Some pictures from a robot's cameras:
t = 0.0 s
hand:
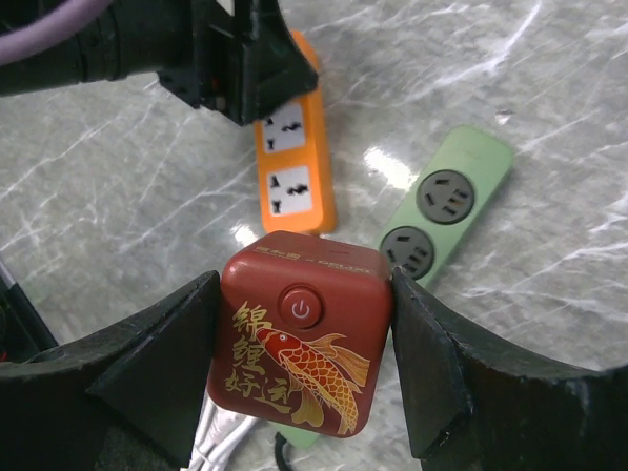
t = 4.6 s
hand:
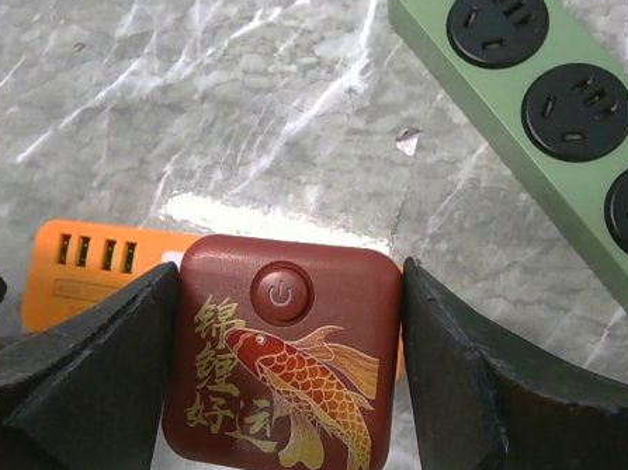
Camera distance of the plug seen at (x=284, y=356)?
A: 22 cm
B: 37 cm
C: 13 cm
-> C: 13 cm
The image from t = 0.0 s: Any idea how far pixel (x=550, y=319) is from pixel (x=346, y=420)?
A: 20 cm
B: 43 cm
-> A: 20 cm
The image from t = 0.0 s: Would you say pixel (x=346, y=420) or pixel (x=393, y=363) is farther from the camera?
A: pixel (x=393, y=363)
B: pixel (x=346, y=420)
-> A: pixel (x=393, y=363)
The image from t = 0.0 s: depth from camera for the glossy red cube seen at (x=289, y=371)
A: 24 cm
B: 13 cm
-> B: 13 cm
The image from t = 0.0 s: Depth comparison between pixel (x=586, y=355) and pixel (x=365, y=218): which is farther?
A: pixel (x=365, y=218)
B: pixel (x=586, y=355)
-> A: pixel (x=365, y=218)
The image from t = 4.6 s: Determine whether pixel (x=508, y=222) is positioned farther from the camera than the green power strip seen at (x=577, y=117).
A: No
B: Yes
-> B: Yes
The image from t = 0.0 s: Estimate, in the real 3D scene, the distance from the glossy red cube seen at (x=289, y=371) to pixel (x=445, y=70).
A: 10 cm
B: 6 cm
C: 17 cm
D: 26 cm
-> D: 26 cm
